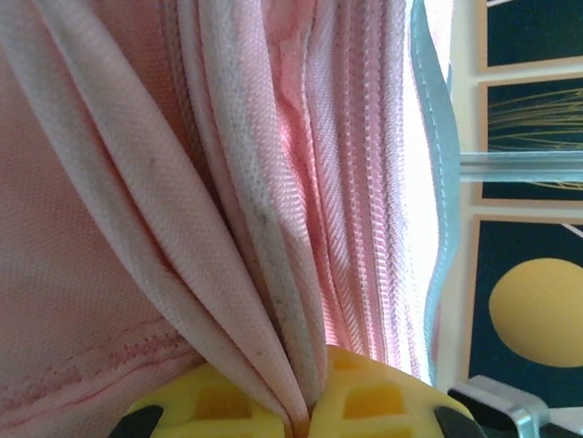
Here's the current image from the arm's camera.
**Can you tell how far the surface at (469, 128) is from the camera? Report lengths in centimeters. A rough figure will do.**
approx. 66 centimeters

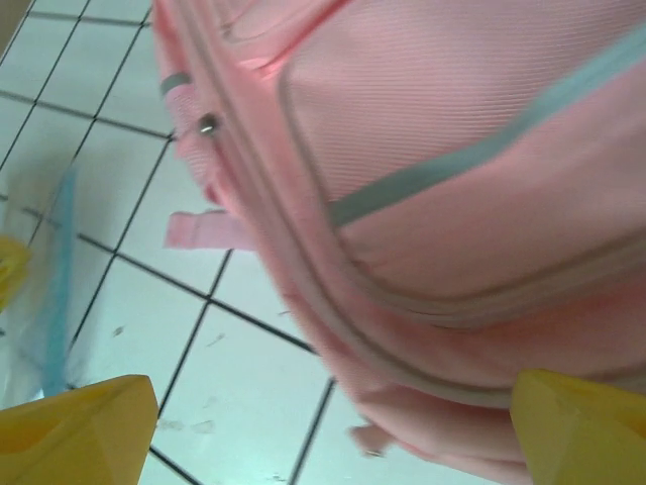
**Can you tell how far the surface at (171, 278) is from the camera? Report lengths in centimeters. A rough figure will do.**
approx. 28 centimeters

